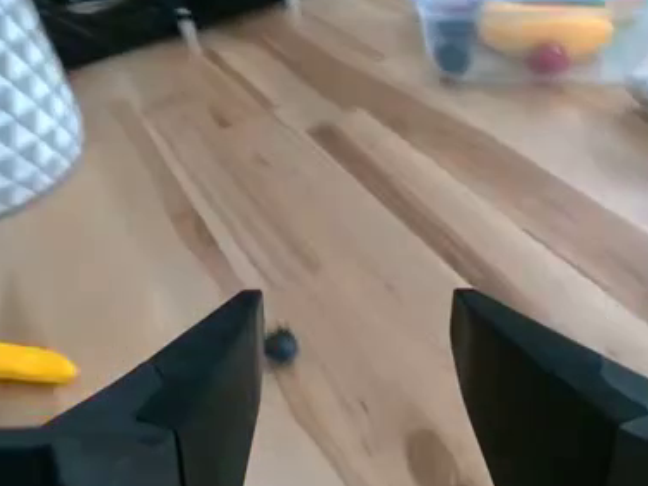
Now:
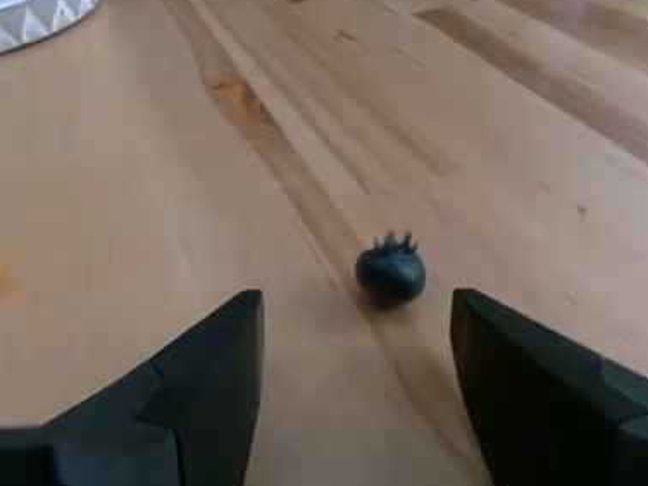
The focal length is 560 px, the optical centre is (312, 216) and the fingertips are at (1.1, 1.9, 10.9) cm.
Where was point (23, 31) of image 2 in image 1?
[38, 186]
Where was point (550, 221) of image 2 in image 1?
[373, 299]
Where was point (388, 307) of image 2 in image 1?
[280, 367]
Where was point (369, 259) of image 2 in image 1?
[268, 339]
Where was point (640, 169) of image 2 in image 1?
[430, 256]
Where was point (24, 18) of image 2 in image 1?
[38, 177]
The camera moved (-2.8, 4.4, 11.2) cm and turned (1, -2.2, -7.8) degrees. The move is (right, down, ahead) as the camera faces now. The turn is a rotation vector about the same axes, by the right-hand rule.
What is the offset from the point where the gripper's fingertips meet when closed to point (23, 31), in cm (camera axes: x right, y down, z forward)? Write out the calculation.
Same point in image 1: (38, 186)
Lens distortion: small
With the camera's turn undone = (38, 186) rotated by (-1, 2.2, 7.8) degrees = (70, 161)
Disparity in y = 161 - 31 = 130 px
Pixels from centre = 161 - 216 = -55 px
Depth = (focal length × move down - pixels from centre × move ahead) / disparity = (560 × 4.4 - (-55) × 11.2) / 130 = (2464 - (-616)) / 130 = 3080 / 130 = 23.7 cm
Right of the camera ≈ -12.4 cm
Down from the camera ≈ -7.9 cm
Offset = (right, down, depth) - fingertips = (-12.4, -7.9, 23.7) - (1.1, 1.9, 10.9) = (-13.5, -9.8, 12.8) cm
Between the fingers? no
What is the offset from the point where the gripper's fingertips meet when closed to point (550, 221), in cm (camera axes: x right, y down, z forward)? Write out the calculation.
Same point in image 1: (373, 299)
Lens distortion: small
With the camera's turn undone = (373, 299) rotated by (-1, 2.2, 7.8) degrees = (382, 318)
Disparity in x = 382 - 550 = -168 px
Pixels from centre = 382 - 312 = 70 px
Depth = (focal length × move right - pixels from centre × move ahead) / disparity = (560 × (-2.8) - 70 × 11.2) / (-168) = (-1568 - 784) / (-168) = -2352 / (-168) = 14.0 cm
Right of the camera = (x - centre x) × depth / focal length = (550 - 312) × 14.0 / 560 = 6.0 cm
Down from the camera = (y - centre y) × depth / focal length = (221 - 216) × 14.0 / 560 = 0.1 cm
Offset = (right, down, depth) - fingertips = (6.0, 0.1, 14.0) - (1.1, 1.9, 10.9) = (4.9, -1.8, 3.1) cm
Between the fingers? no
